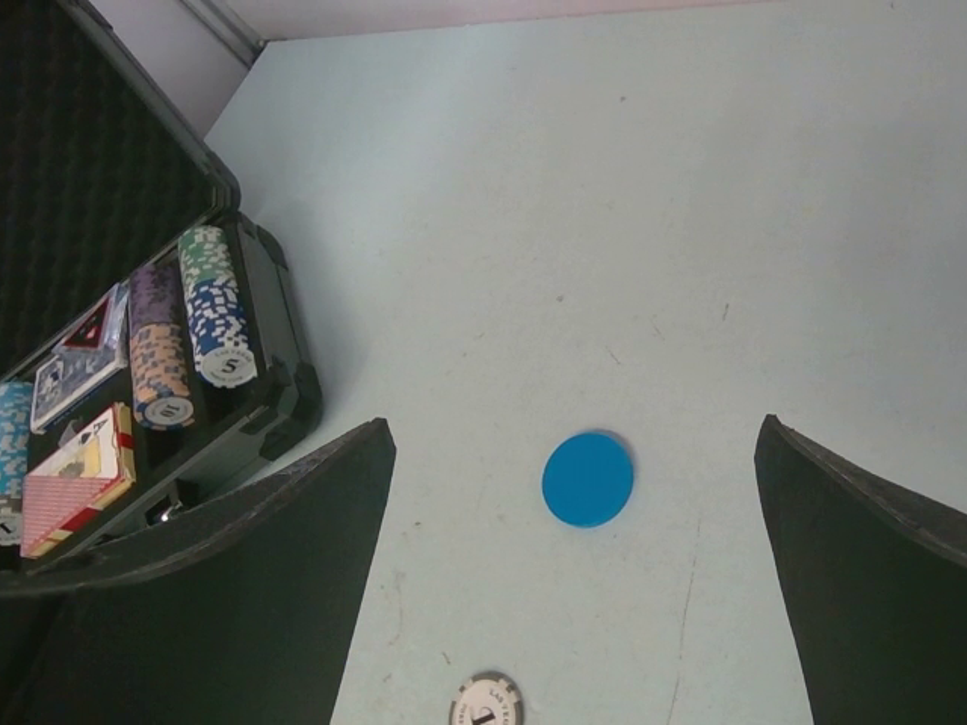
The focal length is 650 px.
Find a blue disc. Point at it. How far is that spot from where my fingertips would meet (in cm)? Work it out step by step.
Where the fingertips would meet: at (570, 436), depth ≈ 14.9 cm
Blue disc: at (588, 479), depth ≈ 34.2 cm
Ahead = object depth − fingertip depth = 34.2 − 14.9 = 19.3 cm
Right of the fingertips ≈ 0.7 cm
Down from the fingertips ≈ 4.4 cm
Total distance = √(ahead² + right² + down²) = √(19.3² + 0.7² + 4.4²) = 19.8 cm
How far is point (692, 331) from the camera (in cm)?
35.8
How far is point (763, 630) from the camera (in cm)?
28.1
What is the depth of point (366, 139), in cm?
57.2
